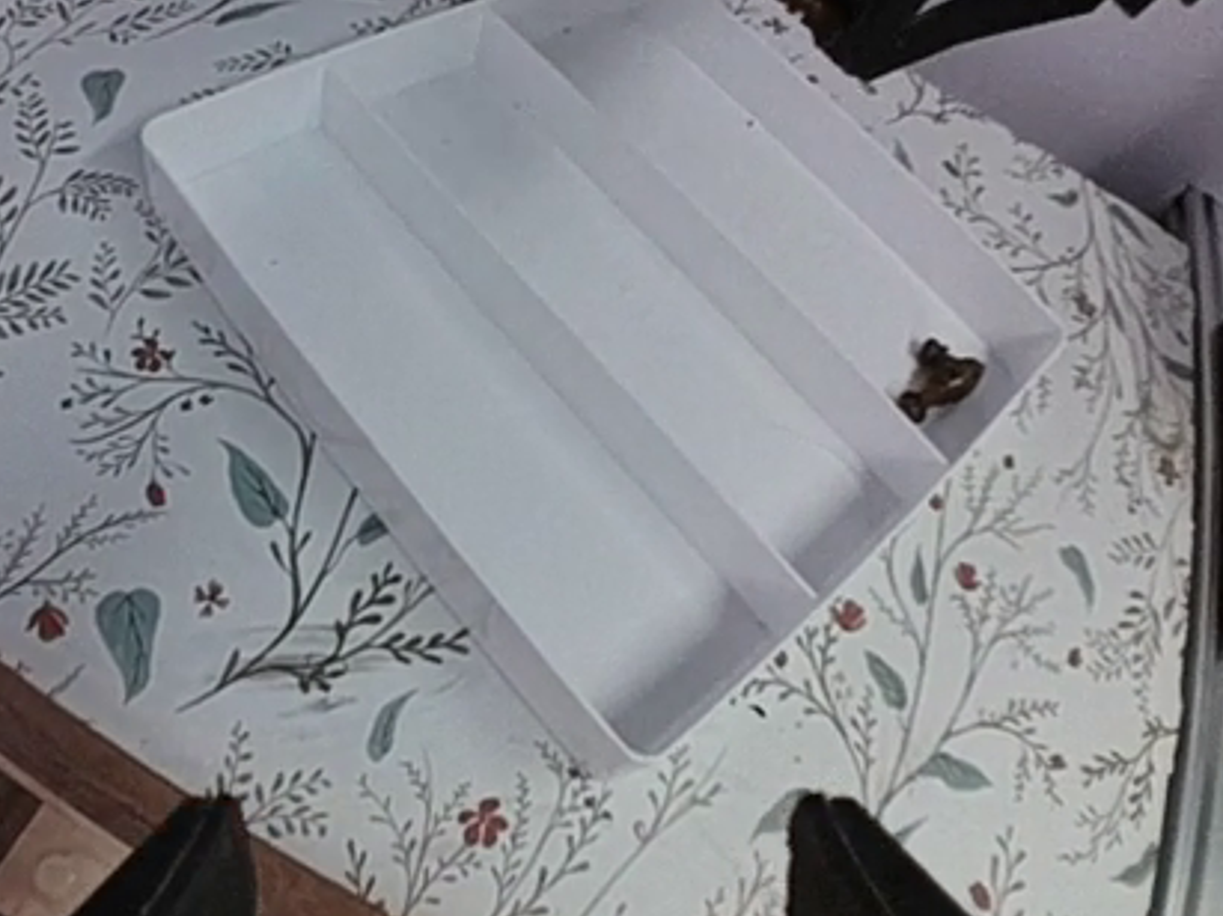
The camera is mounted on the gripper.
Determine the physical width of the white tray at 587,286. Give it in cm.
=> around 26.8 centimeters
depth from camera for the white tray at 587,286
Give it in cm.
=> around 37.7 centimeters
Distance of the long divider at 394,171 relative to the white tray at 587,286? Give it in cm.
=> around 8.4 centimeters
